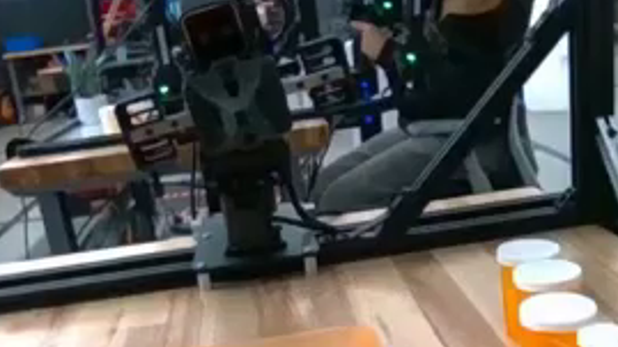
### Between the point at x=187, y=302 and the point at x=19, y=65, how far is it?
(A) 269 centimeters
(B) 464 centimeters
B

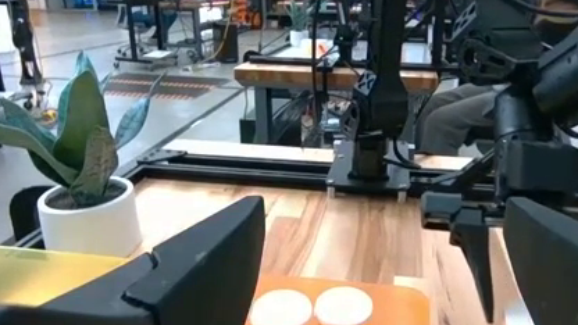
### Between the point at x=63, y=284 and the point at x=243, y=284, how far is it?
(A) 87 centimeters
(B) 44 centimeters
B

